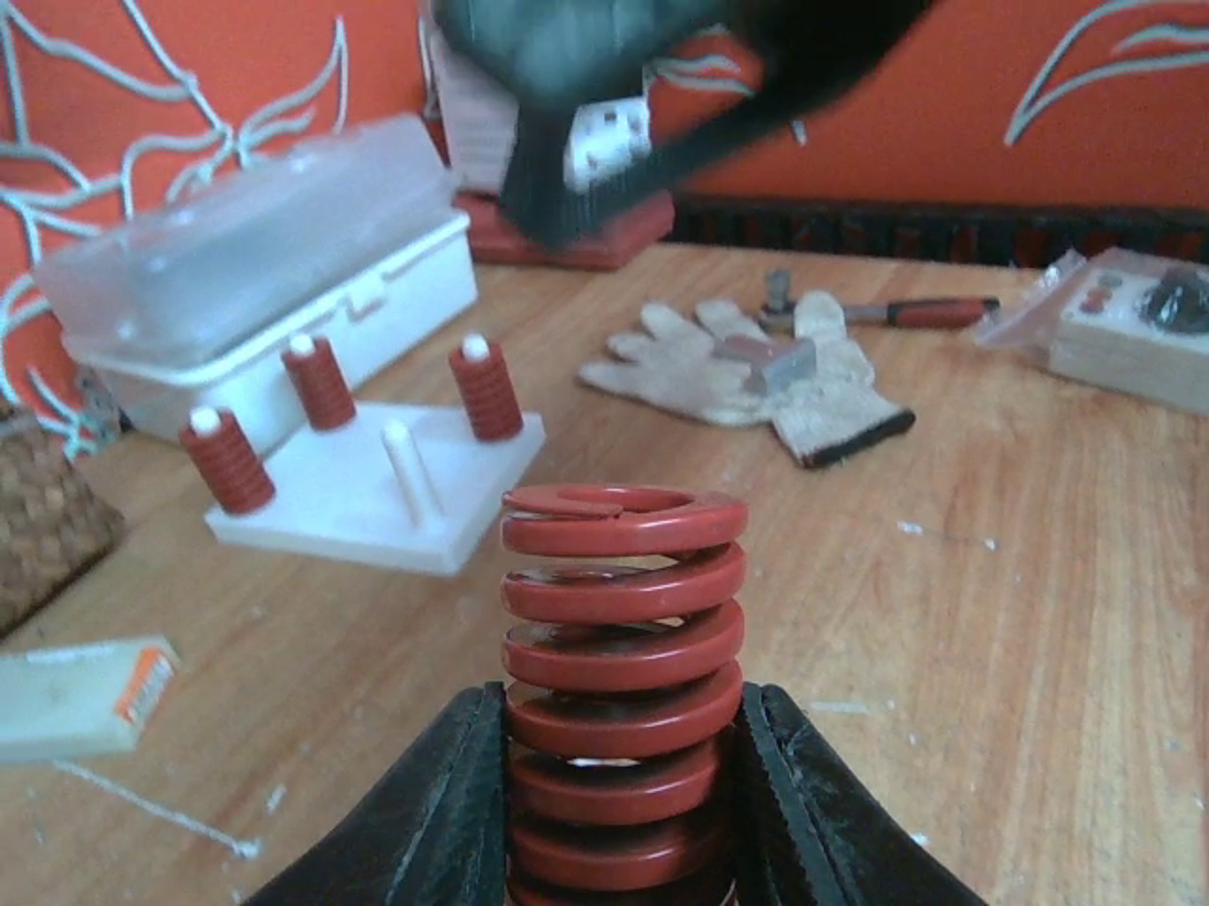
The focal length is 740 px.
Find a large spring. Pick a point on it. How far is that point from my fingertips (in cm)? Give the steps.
Where the fingertips would meet: pixel (622, 720), depth ≈ 9.5 cm
Large spring: pixel (620, 595), depth ≈ 7.9 cm
Forward = object depth − fingertip depth = 7.9 − 9.5 = -1.6 cm
Right of the fingertips ≈ 0.0 cm
Down from the fingertips ≈ -1.9 cm
Distance = √(forward² + right² + down²) = √((-1.6)² + 0.0² + (-1.9)²) = 2.5 cm
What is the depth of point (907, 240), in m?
0.622
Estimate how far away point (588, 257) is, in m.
0.634
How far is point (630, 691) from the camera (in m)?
0.081
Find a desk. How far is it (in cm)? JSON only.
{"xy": [983, 621], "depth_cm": 29.0}
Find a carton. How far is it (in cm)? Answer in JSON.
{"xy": [76, 695], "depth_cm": 31.0}
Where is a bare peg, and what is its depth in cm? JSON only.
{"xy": [399, 465], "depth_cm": 34.2}
